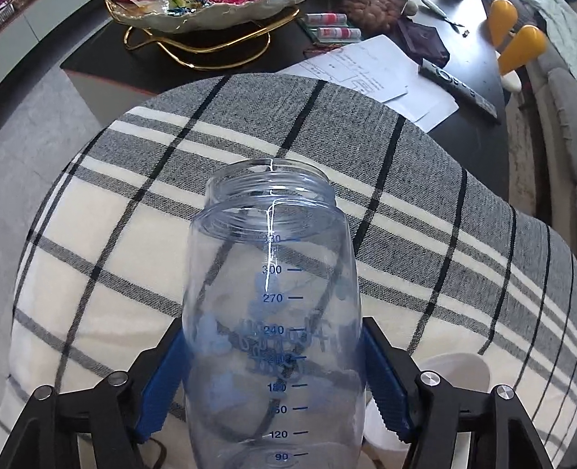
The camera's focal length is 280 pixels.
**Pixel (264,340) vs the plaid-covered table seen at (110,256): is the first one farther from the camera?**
no

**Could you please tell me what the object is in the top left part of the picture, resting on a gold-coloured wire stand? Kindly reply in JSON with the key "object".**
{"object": "decorative bowl"}

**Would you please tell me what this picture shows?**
A gripper with blue and black fingers is positioned around a clear container with blue measurement markings, above a surface covered by a black, grey and white plaid cloth.

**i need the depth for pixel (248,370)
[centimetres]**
about 7.9 centimetres

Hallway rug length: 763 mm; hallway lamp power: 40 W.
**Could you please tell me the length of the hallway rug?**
The hallway rug is 763 mm long.

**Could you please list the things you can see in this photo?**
I can see a clear container with measurement markings, a plaid cloth, a white cup-like object, papers, a dark tabletop, a bowl on a gold-coloured stand, and parts of a gripper with blue pads.

